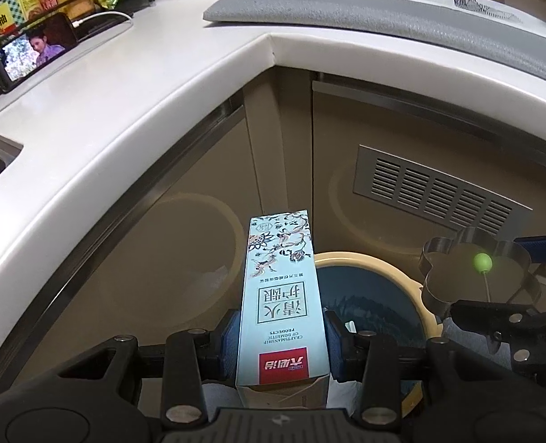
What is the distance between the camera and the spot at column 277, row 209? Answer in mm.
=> approximately 517 mm
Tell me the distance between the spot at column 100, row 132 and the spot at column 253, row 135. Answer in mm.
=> approximately 194 mm
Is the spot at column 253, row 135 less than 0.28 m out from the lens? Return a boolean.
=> false
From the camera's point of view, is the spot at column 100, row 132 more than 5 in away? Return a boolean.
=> true
